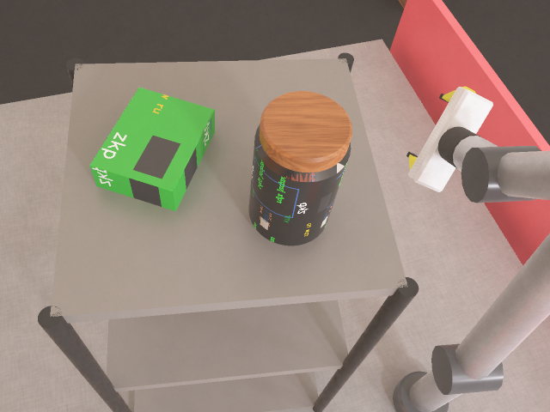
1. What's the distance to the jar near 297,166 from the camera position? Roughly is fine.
0.34m.
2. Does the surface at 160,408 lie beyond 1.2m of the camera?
No.
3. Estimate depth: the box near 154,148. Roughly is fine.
0.44m.
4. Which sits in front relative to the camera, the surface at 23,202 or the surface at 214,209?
The surface at 214,209.
